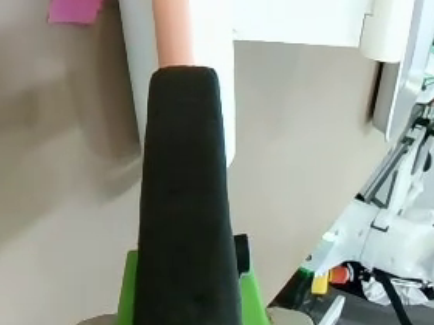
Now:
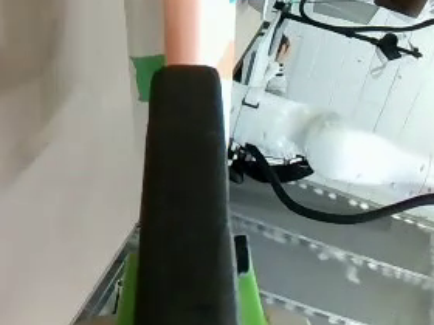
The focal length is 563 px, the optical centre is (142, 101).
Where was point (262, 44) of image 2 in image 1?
[405, 162]
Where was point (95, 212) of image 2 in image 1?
out of view
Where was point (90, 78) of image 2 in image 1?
hidden
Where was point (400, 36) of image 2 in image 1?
out of view
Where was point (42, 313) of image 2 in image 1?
out of view
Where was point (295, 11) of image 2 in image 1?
out of view
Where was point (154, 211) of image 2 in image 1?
on the gripper
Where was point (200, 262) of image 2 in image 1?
on the gripper
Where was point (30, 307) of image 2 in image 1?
out of view
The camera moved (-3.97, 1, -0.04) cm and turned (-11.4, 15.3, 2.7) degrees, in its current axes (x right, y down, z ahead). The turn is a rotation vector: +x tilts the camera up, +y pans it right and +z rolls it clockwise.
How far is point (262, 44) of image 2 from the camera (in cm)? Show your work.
Match in image 1: (405, 162)
Lens distortion: too large to triangulate
Depth ≈ 231.9 cm
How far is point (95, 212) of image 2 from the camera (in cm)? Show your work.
Match in image 1: out of view, so can't triangulate
Depth ≈ 41.6 cm
